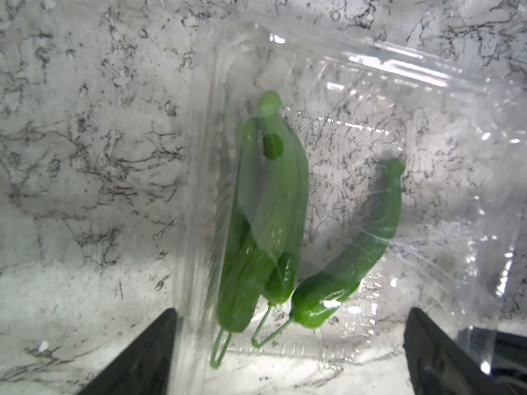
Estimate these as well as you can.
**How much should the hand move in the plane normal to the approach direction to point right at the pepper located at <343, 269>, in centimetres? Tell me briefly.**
Go 3.4 cm right and 3.0 cm down.

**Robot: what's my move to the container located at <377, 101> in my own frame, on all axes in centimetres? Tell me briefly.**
You'd move 5.4 cm right, 5.2 cm up and 9.4 cm forward.

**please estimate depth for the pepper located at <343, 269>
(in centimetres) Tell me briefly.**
The pepper located at <343, 269> sits about 15.4 cm away.

